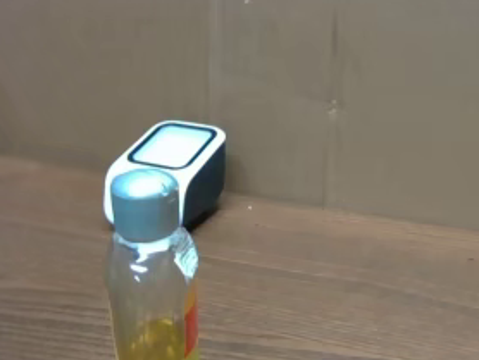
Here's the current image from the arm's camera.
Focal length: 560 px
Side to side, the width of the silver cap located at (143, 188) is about 3 centimeters.
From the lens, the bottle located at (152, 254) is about 26 centimeters away.
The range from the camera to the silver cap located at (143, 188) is 25 centimeters.
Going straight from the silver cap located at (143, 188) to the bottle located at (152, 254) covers 3 centimeters.
